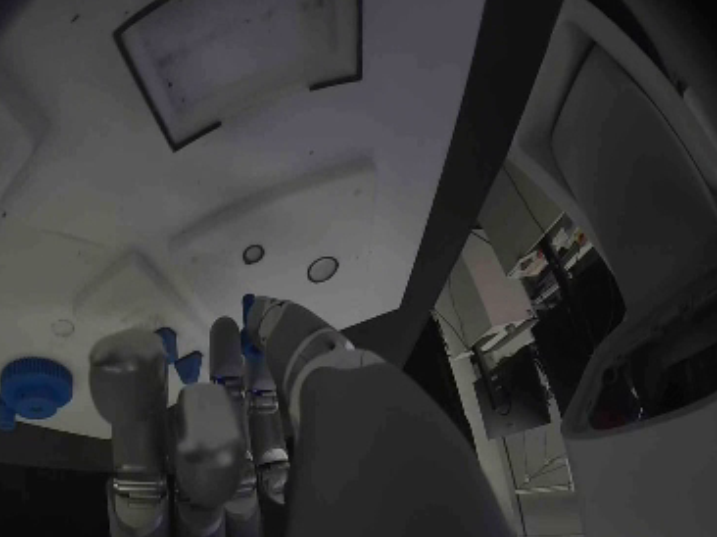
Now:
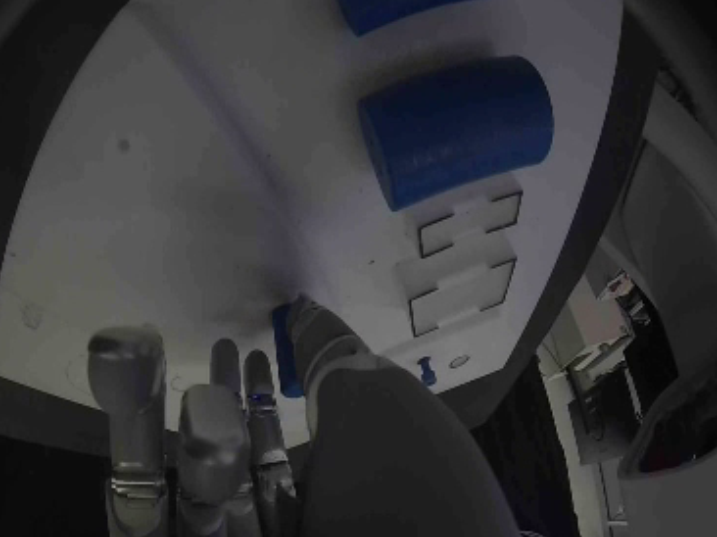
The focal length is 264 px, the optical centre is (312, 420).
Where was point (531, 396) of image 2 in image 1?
[437, 374]
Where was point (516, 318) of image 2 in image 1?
[409, 202]
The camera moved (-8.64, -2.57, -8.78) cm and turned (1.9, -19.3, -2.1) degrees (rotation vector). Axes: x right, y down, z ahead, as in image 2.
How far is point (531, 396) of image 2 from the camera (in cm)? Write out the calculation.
In image 1: (437, 374)
Lens distortion: too large to triangulate
Estimated depth ≈ 112.3 cm
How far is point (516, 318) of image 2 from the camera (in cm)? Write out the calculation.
In image 1: (409, 202)
Lens distortion: too large to triangulate
Estimated depth ≈ 20.4 cm
